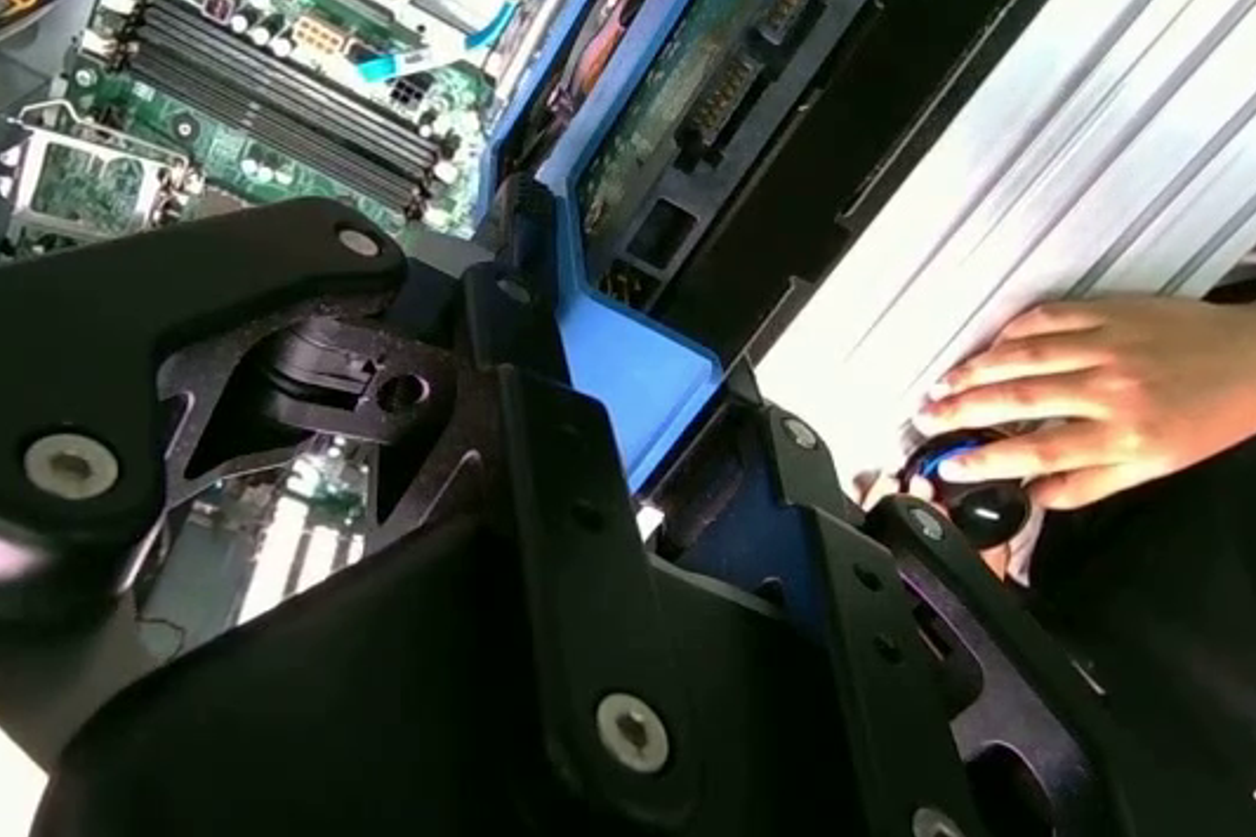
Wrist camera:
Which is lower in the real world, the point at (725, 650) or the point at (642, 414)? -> point at (642, 414)
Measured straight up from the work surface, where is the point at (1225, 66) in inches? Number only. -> 0.0
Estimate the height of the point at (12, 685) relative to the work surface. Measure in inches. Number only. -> 14.2
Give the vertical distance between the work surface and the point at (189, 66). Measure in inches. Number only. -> 0.6
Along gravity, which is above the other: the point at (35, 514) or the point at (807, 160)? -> point at (35, 514)
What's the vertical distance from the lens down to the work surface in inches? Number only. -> 15.9
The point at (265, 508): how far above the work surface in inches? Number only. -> 1.1
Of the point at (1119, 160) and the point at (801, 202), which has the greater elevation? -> point at (801, 202)
